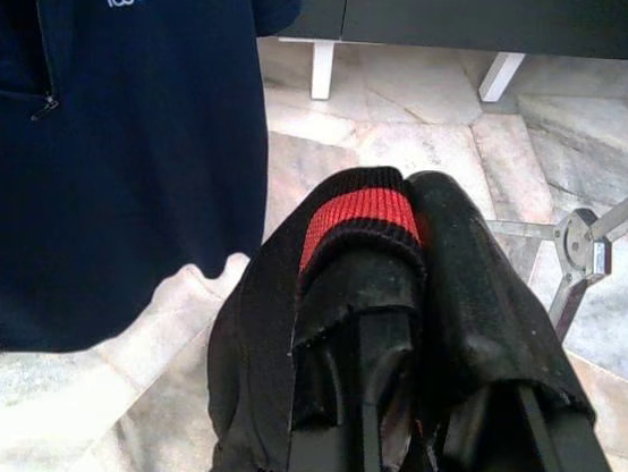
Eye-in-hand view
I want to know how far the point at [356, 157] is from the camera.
It's roughly 36.4 in from the lens.

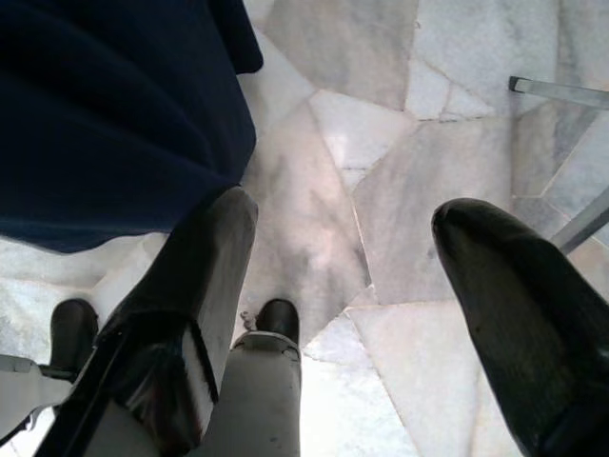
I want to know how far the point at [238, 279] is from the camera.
It's roughly 3.4 in from the lens.

